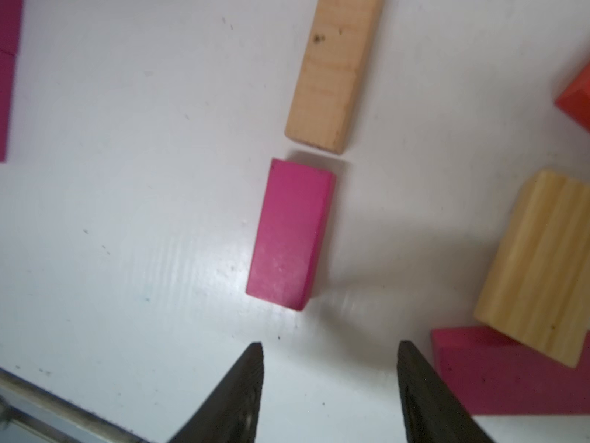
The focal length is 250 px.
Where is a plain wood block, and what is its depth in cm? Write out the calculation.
Position in the image: (332, 73)
Edges: (302, 61), (362, 77)
Span in the image = √((362 - 302)² + (77 - 61)²) = 62 px
Physical span ≈ 2.8 cm
Depth = focal length × physical span / span in the image = 250 × 2.8 / 62 = 11.3 cm
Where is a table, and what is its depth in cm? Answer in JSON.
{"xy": [120, 191], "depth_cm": 14.1}
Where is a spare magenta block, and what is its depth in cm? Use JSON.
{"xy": [503, 378], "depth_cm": 9.9}
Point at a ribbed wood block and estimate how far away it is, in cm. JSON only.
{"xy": [549, 260], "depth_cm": 9.0}
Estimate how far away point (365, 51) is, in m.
0.109
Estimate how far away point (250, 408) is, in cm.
8.3
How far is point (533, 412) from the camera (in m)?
0.096
